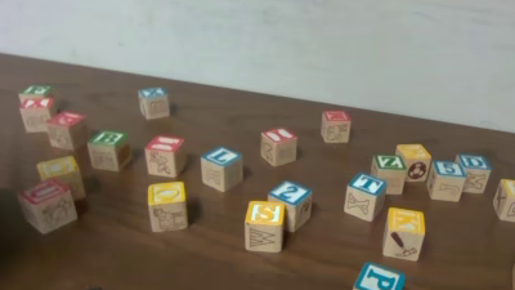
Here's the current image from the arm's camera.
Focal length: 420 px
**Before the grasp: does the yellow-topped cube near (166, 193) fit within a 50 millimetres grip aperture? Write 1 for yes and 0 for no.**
1

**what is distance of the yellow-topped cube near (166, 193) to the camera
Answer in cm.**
The camera is 35.4 centimetres from the yellow-topped cube near (166, 193).

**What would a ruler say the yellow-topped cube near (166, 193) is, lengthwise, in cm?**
About 4.0 centimetres.

